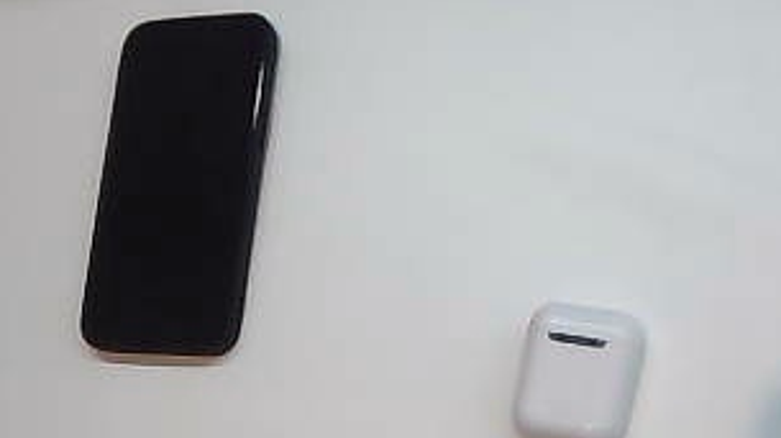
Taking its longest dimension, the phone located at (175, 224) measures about 16.4 cm.
